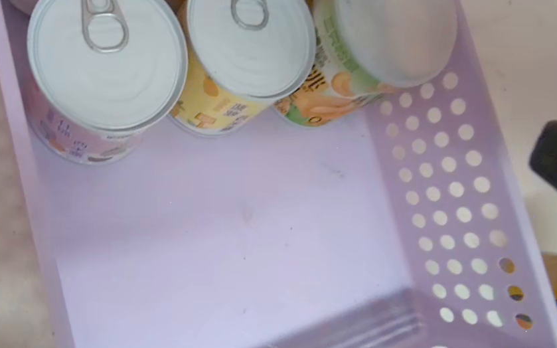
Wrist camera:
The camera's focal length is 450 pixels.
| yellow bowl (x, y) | not in this picture |
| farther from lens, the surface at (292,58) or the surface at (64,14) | the surface at (292,58) |
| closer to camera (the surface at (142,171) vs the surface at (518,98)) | the surface at (142,171) |
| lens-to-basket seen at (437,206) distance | 33 centimeters |
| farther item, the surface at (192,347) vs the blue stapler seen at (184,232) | no blue stapler in view |
